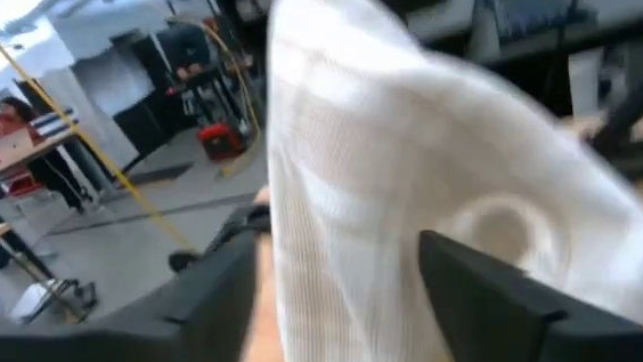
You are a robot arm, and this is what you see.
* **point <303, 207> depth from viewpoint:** 12 centimeters.
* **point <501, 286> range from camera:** 7 centimeters.
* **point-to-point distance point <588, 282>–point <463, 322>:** 5 centimeters.
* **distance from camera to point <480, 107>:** 11 centimeters.
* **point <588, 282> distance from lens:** 11 centimeters.
